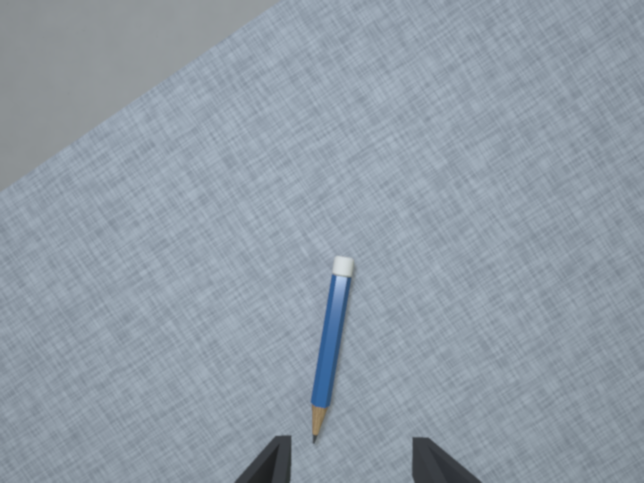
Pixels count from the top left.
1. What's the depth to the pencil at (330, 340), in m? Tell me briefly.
0.220 metres from the camera.
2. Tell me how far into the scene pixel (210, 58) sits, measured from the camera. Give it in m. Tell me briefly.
Looks like 0.225 metres.
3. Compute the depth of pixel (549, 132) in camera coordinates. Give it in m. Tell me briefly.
0.223 metres, roughly.
